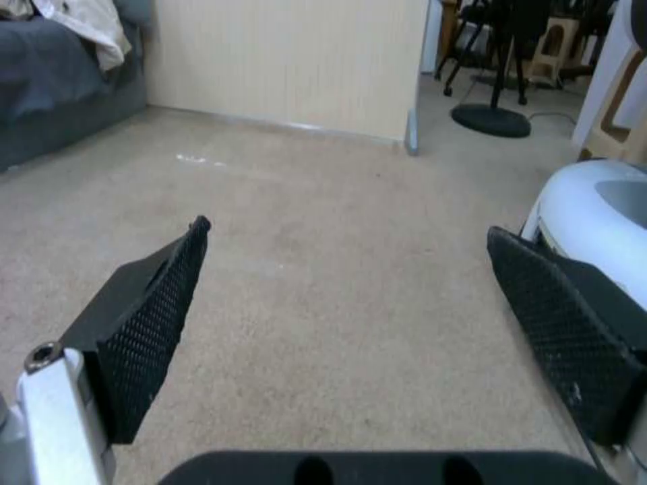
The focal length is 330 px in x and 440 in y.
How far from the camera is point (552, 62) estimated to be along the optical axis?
2.900 metres

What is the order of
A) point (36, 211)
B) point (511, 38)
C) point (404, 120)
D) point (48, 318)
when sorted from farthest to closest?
point (511, 38), point (404, 120), point (36, 211), point (48, 318)

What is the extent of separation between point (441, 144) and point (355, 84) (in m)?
0.415

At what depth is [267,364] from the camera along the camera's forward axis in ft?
1.698

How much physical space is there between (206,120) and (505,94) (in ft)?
6.586

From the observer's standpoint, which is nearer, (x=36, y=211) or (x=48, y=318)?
(x=48, y=318)

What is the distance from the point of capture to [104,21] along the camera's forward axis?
1.099 m

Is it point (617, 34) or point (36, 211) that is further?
point (617, 34)

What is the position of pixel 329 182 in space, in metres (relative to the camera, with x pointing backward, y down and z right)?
(-1.039, -0.142, 0.012)

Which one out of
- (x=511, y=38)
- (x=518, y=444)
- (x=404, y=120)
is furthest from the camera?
(x=511, y=38)

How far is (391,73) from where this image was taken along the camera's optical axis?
1287mm

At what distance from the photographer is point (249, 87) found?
1388 millimetres

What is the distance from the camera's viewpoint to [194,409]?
449 millimetres

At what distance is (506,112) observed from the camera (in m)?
1.761

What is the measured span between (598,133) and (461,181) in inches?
20.51

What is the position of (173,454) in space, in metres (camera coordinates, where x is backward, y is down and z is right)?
(-0.400, 0.194, -0.186)

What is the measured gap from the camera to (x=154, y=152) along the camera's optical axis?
1.112 metres

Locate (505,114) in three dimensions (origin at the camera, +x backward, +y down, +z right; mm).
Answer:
(-1739, -511, 956)

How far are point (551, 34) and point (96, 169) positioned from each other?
3.544m

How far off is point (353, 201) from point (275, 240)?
0.278 m

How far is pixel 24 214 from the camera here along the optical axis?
0.781 m

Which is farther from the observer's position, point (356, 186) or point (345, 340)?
point (356, 186)

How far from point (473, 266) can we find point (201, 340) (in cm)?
59.9
